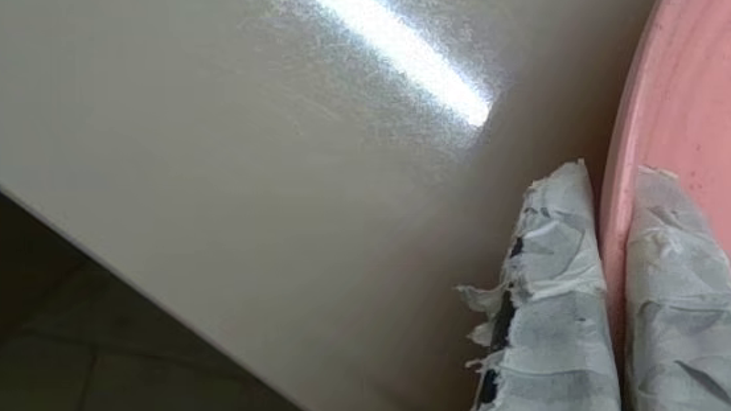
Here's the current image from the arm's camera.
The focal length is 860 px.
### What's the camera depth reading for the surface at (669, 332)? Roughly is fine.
Around 0.10 meters.

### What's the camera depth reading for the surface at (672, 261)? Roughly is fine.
Around 0.11 meters.

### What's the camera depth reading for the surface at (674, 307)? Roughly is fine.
Around 0.10 meters.

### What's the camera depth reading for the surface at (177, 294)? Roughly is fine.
Around 0.14 meters.

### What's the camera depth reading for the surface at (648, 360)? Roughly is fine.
Around 0.09 meters.

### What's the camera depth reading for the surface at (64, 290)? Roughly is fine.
Around 1.00 meters.

